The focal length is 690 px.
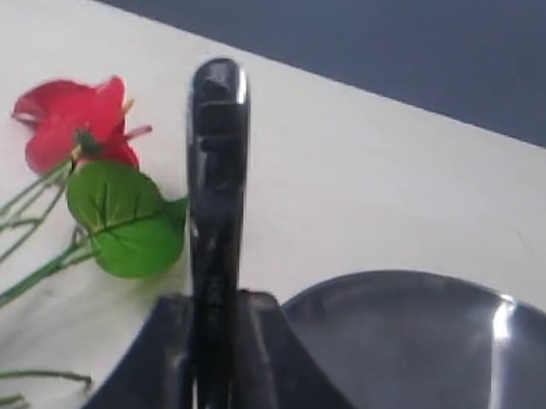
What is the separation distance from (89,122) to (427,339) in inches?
9.30

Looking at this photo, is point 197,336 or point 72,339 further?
point 72,339

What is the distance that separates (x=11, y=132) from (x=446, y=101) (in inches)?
23.13

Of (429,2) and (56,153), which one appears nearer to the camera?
(56,153)

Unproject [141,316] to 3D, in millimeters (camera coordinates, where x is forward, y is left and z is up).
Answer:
(395, 75, -64)

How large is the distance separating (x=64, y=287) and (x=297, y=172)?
0.664 feet

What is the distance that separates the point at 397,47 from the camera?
870 millimetres

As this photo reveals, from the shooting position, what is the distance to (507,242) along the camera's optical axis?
1.687ft

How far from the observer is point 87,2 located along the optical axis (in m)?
0.65

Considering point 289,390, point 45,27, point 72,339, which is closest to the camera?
point 289,390

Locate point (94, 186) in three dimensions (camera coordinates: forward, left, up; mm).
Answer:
(398, 104, 11)

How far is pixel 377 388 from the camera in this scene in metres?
0.39

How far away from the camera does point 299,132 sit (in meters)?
0.56

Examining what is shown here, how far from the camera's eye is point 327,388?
8.8cm

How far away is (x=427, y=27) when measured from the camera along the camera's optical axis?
844mm

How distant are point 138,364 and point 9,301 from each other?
30.6 cm

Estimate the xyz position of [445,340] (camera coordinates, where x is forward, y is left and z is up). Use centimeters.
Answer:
(42.3, -10.0, -7.9)

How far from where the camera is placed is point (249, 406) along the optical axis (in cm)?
8.2

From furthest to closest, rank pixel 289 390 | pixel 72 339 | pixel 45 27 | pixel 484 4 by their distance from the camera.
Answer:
pixel 484 4 > pixel 45 27 > pixel 72 339 > pixel 289 390

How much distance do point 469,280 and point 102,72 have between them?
0.33m

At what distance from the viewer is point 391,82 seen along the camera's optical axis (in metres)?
0.91

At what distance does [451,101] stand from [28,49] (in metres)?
0.54

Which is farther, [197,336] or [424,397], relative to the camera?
[424,397]
